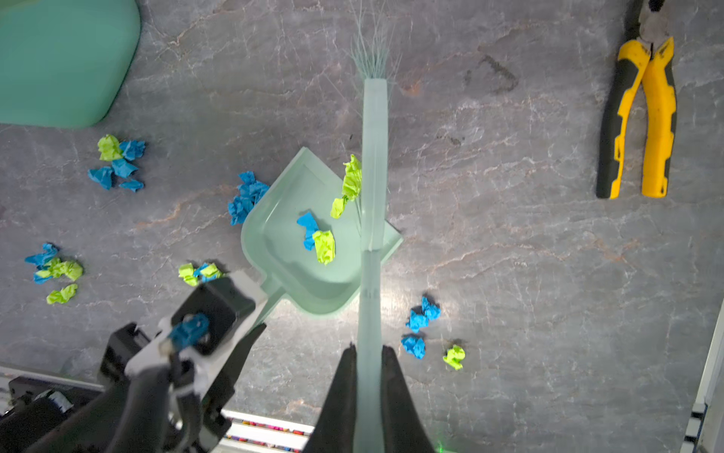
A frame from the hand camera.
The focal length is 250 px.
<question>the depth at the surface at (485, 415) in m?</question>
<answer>about 0.303 m</answer>
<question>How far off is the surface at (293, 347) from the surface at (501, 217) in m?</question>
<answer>about 0.292 m</answer>
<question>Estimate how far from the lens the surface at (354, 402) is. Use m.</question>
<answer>about 0.070 m</answer>
